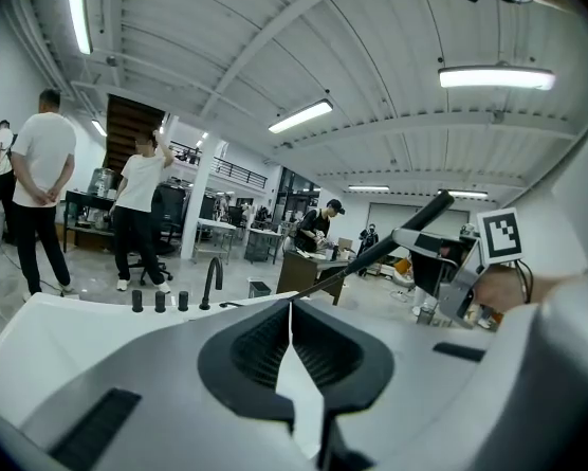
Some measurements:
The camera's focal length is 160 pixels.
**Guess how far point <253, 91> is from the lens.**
The scene depth at point <253, 91> is 1.81 m.

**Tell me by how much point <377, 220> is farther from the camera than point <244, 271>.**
How much farther point <377, 220> is than point <244, 271> from the camera: 1.95 m.

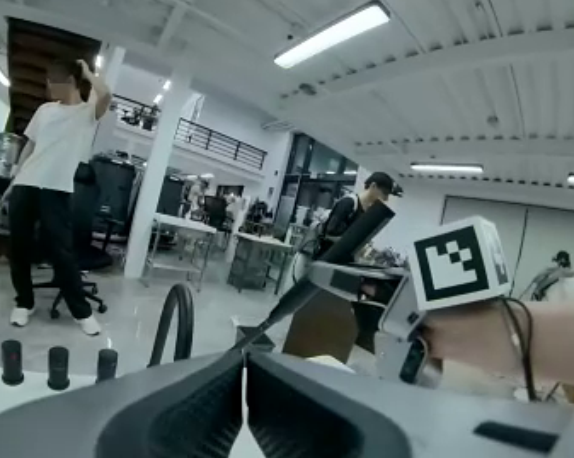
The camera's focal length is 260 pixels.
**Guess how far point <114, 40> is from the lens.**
The scene depth at point <114, 40> is 2.09 m.

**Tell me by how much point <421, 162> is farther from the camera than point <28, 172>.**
How much farther point <421, 162> is than point <28, 172> from the camera: 3.10 m.

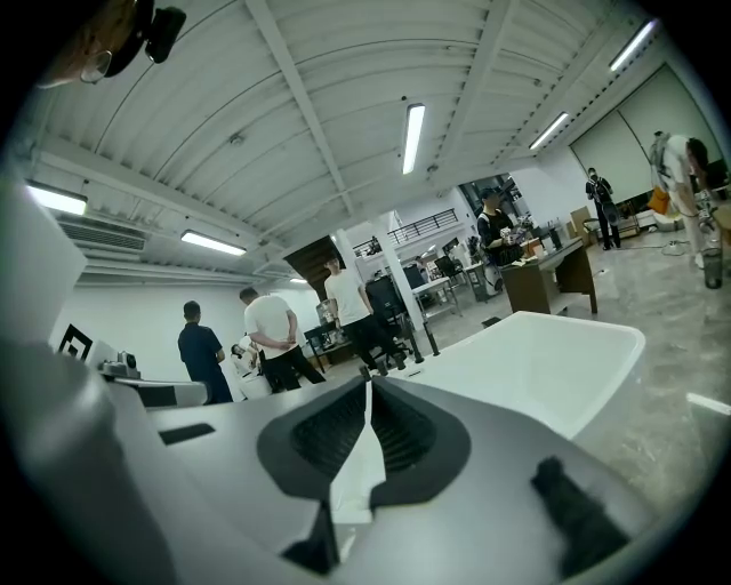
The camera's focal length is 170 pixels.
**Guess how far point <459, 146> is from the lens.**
The scene depth at point <459, 146> is 2.39 m.

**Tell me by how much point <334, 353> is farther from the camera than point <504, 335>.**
How much farther point <334, 353> is than point <504, 335> from the camera: 2.78 m.

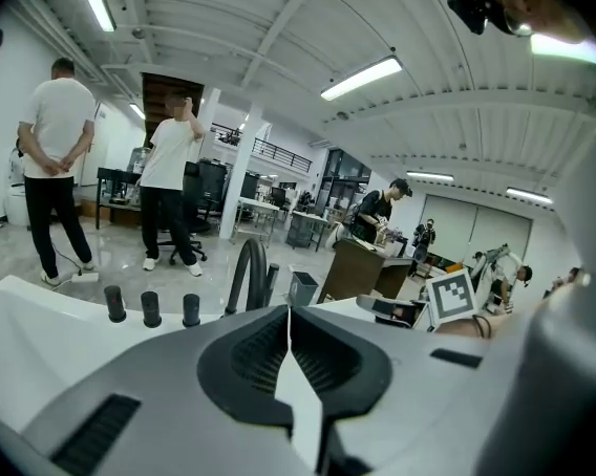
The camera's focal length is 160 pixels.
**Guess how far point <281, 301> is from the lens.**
The scene depth at point <281, 301> is 1.56 m.

